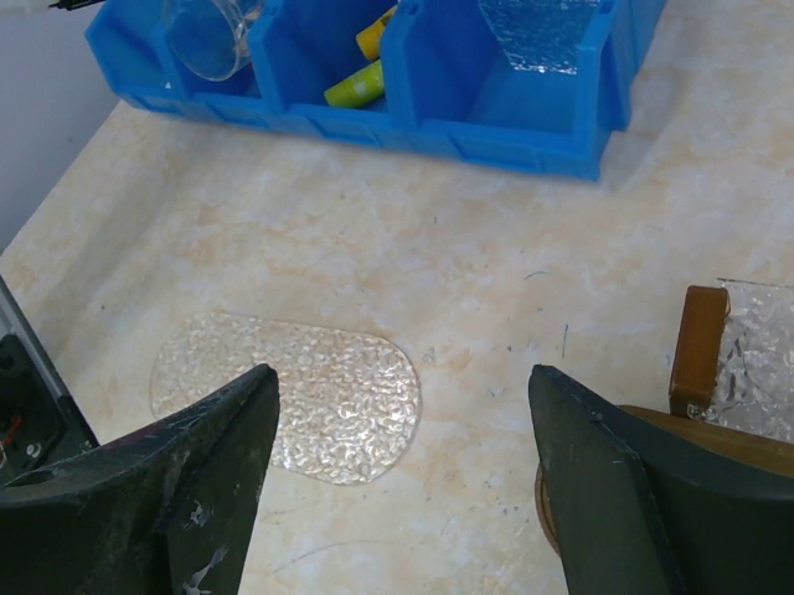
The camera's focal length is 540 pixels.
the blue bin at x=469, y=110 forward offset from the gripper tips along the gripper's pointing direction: 34.7 cm
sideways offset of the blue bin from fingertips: 4.7 cm to the right
